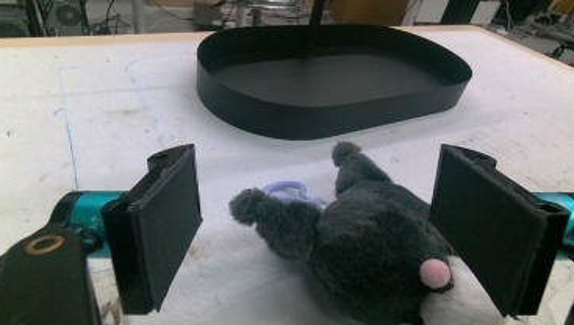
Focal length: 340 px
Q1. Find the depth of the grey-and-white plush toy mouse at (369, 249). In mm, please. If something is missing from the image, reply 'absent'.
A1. 132 mm

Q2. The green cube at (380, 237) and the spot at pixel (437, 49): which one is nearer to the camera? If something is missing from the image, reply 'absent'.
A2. absent

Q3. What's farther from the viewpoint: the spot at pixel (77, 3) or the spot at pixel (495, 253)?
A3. the spot at pixel (77, 3)

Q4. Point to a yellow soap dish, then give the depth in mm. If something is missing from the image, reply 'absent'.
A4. absent

